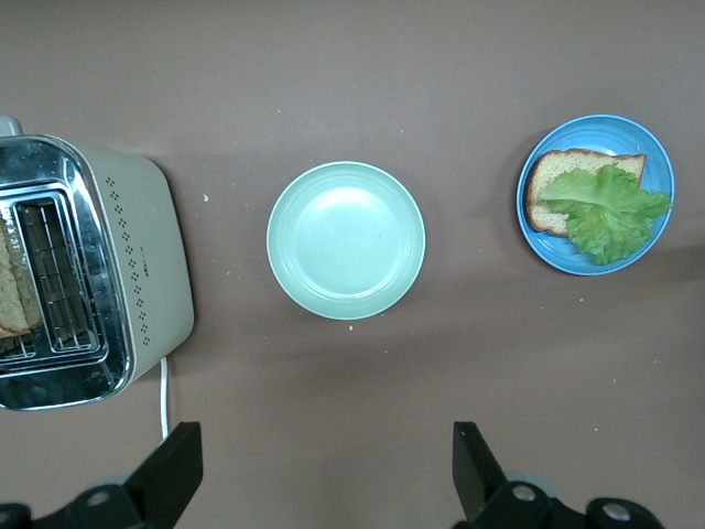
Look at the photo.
Between the point at (234, 226) and the toaster at pixel (111, 274), the one closer to the camera is the toaster at pixel (111, 274).
The camera sees the point at (485, 283) at a depth of 569 mm.
Between the point at (334, 228) and the toaster at pixel (111, 274), the distance is 261 mm.
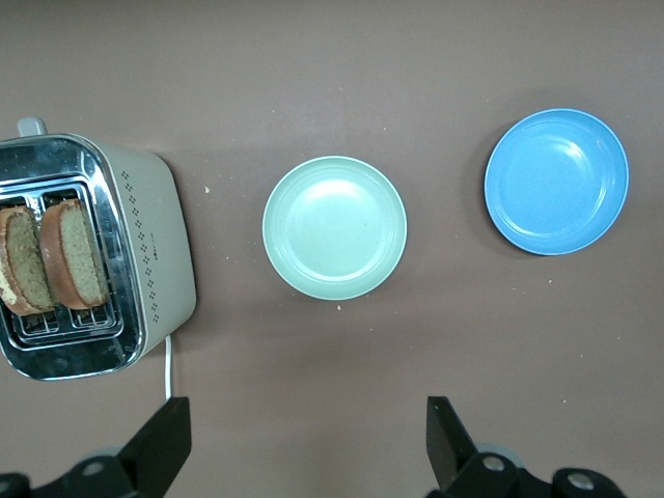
The camera sees the toaster at pixel (160, 239) at a depth of 477 mm.
Between the point at (63, 84) and the toaster at pixel (160, 239), the distance is 281 mm.
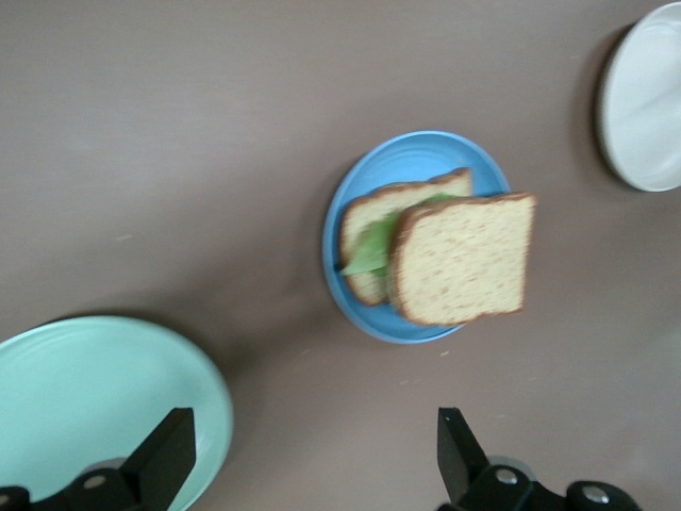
The camera sees the blue plate at pixel (410, 159) at a depth of 387 mm.
Between the blue plate at pixel (410, 159) and the point at (461, 89), the distance is 88 mm.
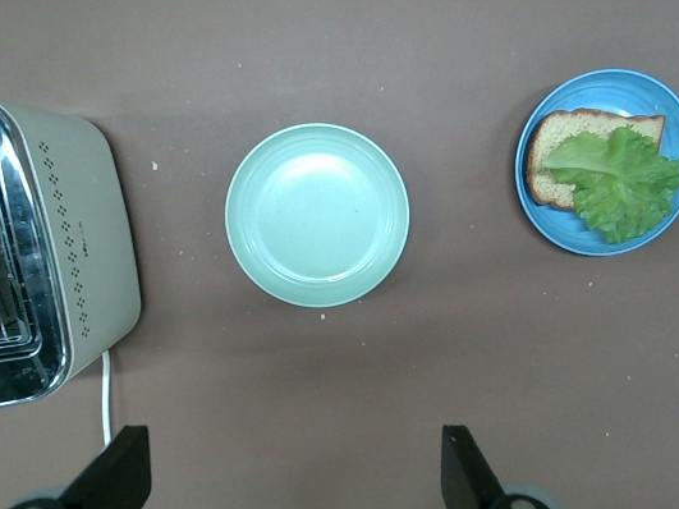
The camera sees the leaf at pixel (622, 173) at a depth of 515 mm.
Between the plate at pixel (582, 227) and the leaf at pixel (622, 173), the distance is 71 mm.
